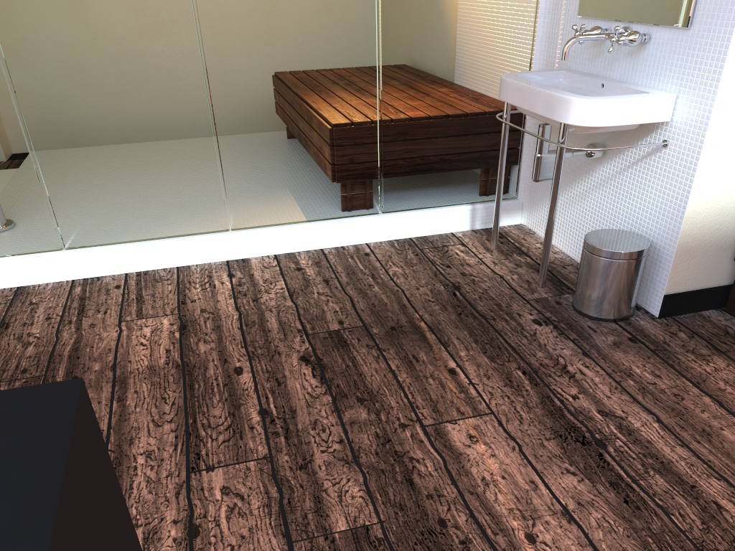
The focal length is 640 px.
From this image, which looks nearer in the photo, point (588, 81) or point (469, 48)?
point (588, 81)

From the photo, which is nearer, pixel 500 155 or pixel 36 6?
pixel 36 6

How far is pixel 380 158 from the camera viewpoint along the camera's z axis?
2.83m

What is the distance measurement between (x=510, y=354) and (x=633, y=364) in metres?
0.38

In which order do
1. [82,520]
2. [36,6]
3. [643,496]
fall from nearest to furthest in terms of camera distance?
[82,520] → [643,496] → [36,6]

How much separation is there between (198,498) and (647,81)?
1.92 meters

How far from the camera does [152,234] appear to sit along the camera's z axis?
269cm

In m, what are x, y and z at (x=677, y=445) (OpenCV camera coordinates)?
(0.82, 0.39, 1.69)

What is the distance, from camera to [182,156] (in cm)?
256

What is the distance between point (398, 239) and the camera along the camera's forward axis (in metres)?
2.98

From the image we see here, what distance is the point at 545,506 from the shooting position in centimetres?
152

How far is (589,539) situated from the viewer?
144cm

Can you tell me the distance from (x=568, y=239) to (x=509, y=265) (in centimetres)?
30

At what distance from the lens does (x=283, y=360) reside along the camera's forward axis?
2090 mm

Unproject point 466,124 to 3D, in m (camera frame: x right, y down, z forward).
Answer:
(0.44, -0.78, 2.83)

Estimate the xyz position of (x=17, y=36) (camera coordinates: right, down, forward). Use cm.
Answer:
(-122, -92, 222)

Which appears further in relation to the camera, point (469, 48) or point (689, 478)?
point (469, 48)

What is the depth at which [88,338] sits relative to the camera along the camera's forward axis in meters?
2.24

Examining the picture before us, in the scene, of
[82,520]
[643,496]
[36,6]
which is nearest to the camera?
[82,520]

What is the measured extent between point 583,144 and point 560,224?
39cm

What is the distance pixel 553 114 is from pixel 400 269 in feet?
2.95

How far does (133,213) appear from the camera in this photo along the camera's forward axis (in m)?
2.62

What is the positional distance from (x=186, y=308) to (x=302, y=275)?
1.64 ft
